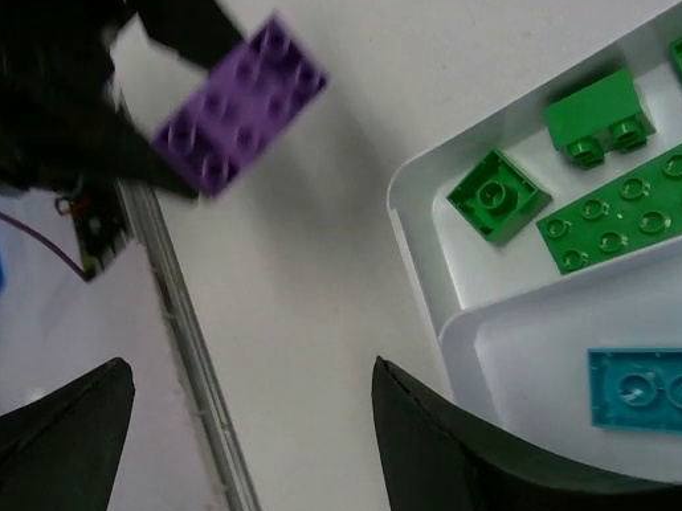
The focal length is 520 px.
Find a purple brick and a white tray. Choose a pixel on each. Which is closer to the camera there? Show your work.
Purple brick: at (266, 80), depth ≈ 18.4 cm
White tray: at (517, 325), depth ≈ 25.2 cm
Comparison: 18.4 < 25.2
Answer: purple brick
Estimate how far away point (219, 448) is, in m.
0.428
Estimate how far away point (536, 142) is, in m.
0.248
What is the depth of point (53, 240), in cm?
65.3
